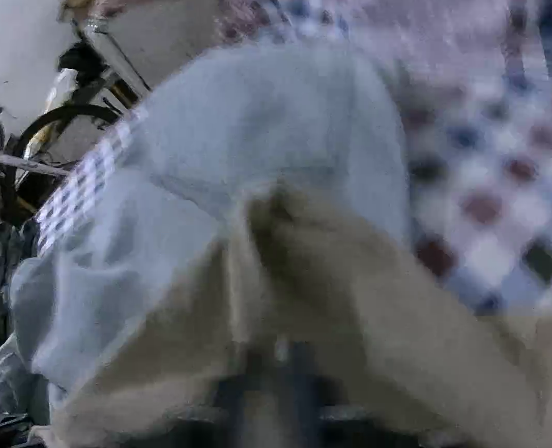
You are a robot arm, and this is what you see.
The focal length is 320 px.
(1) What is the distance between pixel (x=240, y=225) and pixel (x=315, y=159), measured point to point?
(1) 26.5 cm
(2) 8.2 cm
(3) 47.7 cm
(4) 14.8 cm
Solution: 2
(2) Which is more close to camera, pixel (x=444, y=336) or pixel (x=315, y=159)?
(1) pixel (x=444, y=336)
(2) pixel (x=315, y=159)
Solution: 1
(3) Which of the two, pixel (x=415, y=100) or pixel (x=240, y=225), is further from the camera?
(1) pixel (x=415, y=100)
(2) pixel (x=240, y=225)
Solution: 1
